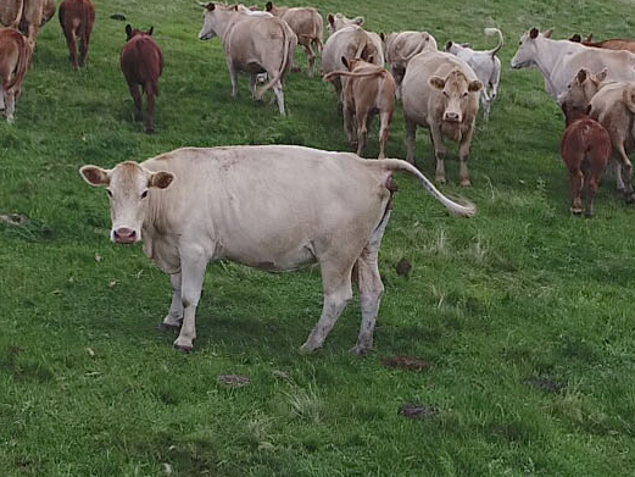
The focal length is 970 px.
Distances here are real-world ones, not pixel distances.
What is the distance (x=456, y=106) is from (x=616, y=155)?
11.7ft

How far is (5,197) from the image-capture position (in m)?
12.1

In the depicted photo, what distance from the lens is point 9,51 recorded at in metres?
14.6

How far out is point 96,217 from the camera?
12.1 m

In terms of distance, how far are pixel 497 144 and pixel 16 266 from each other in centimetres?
1078

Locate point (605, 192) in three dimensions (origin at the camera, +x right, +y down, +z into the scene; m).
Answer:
(4.51, -0.79, 16.51)

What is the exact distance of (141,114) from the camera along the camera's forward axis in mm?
16498

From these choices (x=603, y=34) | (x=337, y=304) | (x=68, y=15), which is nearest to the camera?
(x=337, y=304)

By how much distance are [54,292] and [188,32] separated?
15745 mm

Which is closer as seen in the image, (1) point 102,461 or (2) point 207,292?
(1) point 102,461

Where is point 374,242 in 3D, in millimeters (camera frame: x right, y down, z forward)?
(512, 20, 9495)

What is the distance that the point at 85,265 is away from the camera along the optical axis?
10.7 m

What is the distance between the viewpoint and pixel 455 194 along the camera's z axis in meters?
15.1

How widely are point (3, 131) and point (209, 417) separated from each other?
27.2ft

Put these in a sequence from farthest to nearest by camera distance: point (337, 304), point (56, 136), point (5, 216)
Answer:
point (56, 136) > point (5, 216) > point (337, 304)

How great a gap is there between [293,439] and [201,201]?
2.49 metres

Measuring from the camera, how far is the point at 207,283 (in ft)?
35.4

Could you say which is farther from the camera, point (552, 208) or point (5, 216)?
point (552, 208)

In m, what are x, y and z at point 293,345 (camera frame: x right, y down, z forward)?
(-0.26, 1.01, 9.48)

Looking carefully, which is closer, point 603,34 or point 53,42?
point 53,42

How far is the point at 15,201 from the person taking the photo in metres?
12.0

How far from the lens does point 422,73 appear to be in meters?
15.8

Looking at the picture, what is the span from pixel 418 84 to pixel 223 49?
7515 mm
